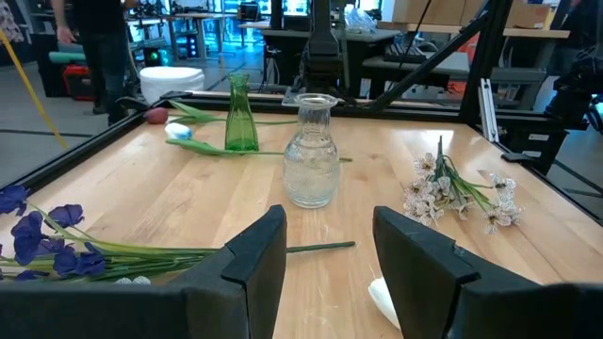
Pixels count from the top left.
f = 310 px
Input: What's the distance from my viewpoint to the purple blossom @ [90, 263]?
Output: About 239 mm from the camera.
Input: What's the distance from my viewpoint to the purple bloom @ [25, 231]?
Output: About 215 mm from the camera.
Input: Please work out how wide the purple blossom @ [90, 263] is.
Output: Around 21 mm across.
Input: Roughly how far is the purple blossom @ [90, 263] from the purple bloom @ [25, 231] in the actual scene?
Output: My estimate is 48 mm.
